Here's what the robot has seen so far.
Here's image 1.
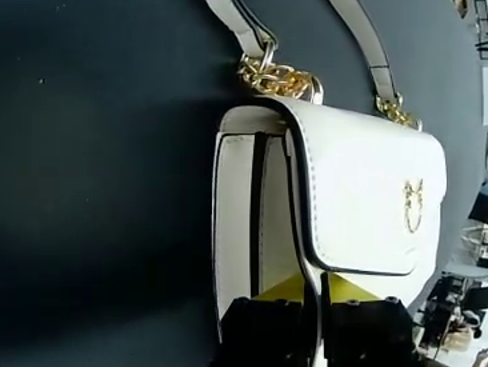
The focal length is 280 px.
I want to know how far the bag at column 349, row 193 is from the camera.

10.0 cm

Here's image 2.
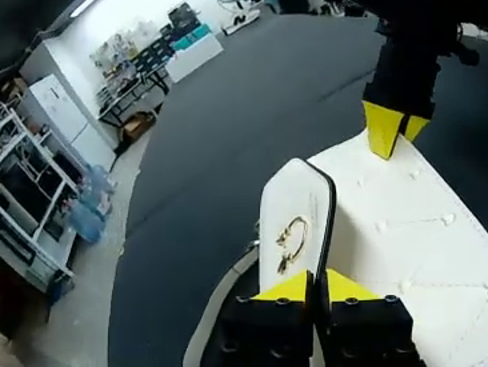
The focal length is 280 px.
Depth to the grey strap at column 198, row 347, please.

23.0 cm

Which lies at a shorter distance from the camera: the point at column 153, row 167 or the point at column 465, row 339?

the point at column 465, row 339

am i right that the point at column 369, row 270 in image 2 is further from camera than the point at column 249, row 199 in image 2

no

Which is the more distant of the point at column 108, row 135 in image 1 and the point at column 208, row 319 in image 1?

the point at column 208, row 319 in image 1

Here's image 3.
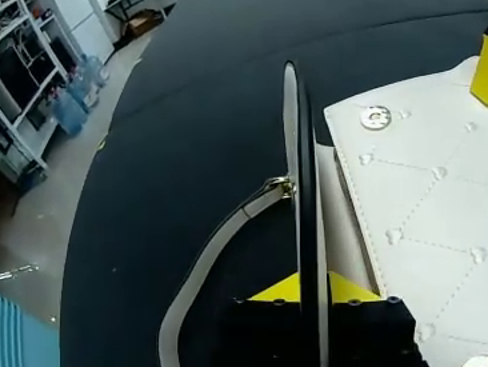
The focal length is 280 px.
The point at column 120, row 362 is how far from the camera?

17.8 cm

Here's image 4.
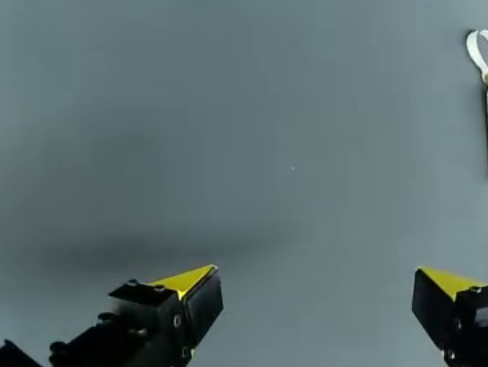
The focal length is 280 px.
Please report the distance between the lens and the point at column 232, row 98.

20.9 cm

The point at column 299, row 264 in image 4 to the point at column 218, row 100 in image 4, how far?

14.4 cm

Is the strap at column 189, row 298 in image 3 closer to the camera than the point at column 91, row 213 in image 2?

yes

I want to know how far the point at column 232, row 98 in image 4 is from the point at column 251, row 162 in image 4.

5.1 cm

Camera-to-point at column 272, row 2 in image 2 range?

412.9 cm

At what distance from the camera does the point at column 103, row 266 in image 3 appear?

24.2 cm

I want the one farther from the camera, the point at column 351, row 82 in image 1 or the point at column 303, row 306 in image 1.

the point at column 351, row 82 in image 1

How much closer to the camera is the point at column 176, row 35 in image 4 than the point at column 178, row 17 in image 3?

50.3 cm

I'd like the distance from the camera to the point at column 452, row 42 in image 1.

42.1 cm

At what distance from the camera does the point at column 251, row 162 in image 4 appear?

21.3 cm

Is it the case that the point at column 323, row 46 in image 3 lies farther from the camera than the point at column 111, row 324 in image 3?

yes

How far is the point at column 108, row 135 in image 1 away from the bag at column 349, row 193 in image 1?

9.4 cm

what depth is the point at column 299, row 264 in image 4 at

22.2 cm

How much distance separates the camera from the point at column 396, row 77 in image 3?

23.4 cm

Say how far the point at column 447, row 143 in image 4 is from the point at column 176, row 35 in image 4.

29.5 cm

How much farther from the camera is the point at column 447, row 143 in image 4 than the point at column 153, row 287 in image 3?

4.6 cm

